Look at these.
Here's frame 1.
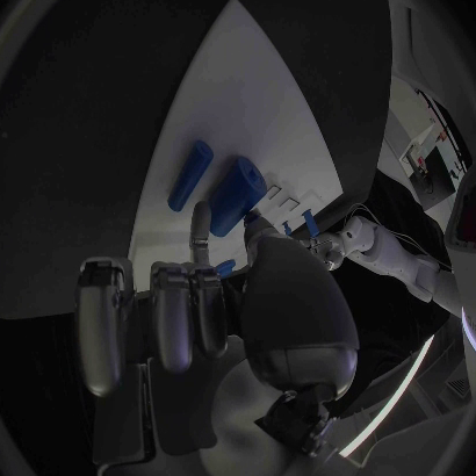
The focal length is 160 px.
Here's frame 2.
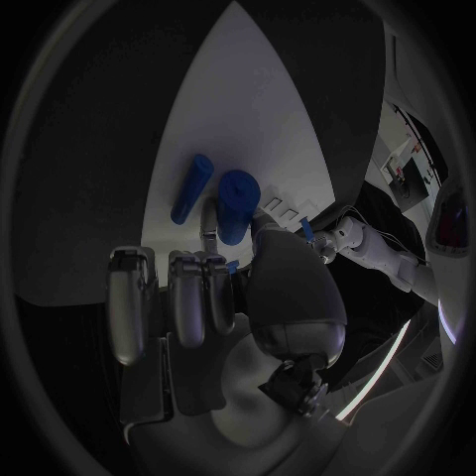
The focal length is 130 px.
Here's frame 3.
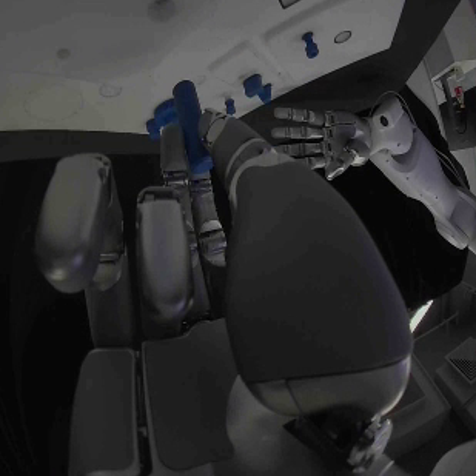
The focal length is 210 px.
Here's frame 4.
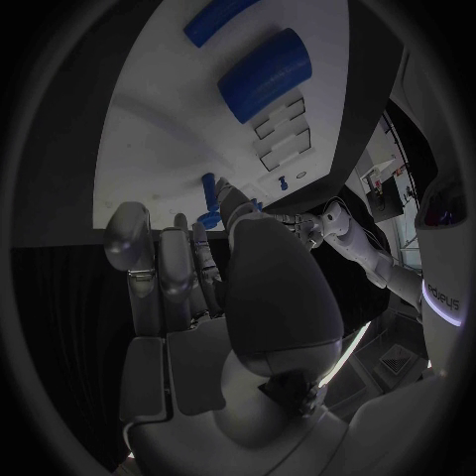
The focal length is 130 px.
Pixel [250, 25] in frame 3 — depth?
14.3cm
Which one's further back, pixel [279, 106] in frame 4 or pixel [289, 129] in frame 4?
Pixel [289, 129] in frame 4
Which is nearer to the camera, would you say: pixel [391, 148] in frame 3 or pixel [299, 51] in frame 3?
Pixel [299, 51] in frame 3
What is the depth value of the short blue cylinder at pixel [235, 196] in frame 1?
11.6cm
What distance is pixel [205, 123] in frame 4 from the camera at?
10.7cm
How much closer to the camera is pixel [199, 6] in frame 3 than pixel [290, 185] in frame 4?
19.3cm
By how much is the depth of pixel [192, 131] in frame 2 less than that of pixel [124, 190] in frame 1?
3.0cm
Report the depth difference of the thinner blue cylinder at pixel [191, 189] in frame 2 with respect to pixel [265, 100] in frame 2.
2.1cm
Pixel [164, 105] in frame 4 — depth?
7.7cm
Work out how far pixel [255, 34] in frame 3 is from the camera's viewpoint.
15.6cm
